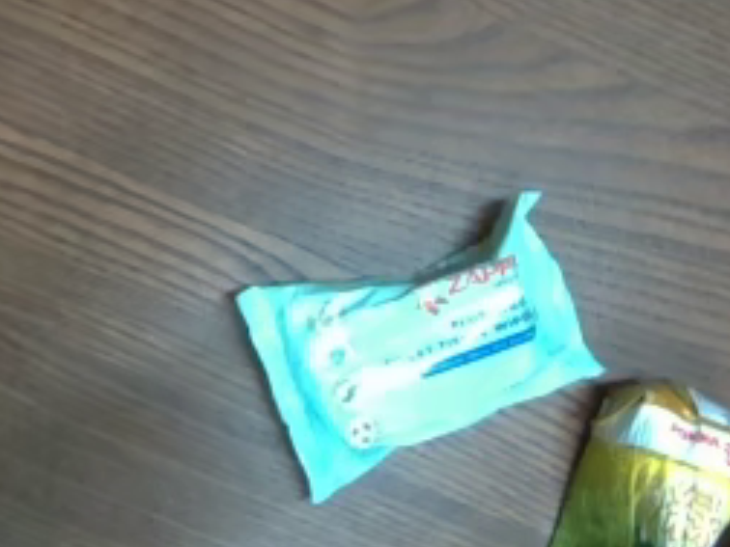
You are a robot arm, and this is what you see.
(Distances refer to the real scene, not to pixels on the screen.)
Based on this photo, what's the distance between pixel (82, 137) and pixel (476, 357)?
17 centimetres

Pixel (476, 357) — depth?
36 centimetres

Estimate the distance between the camera and pixel (82, 137).
36 centimetres

In three-dimensional space, how far apart are pixel (349, 79) and pixel (711, 374)?
20 centimetres

